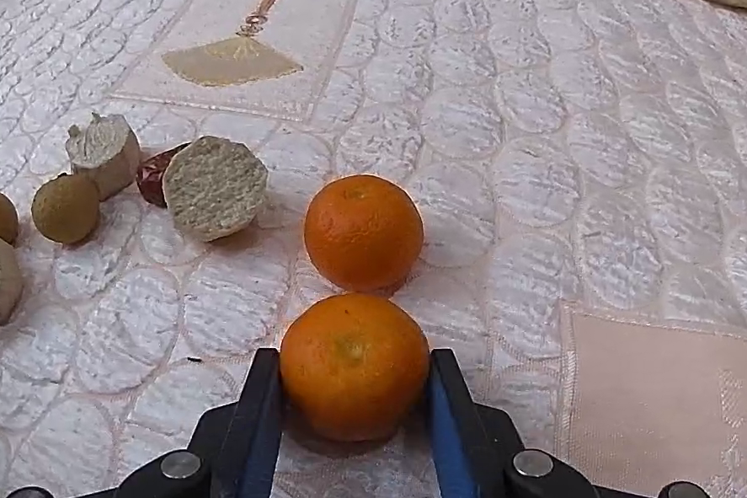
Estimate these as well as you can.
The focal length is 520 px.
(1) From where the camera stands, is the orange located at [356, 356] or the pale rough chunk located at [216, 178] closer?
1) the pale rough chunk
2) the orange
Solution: 2
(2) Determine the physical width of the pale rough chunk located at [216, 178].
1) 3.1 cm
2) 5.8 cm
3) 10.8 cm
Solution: 1
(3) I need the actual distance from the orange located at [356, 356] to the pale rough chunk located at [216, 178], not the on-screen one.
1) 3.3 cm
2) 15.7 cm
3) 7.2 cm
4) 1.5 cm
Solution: 3
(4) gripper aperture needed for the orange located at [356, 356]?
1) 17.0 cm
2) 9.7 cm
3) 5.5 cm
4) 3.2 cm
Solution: 4
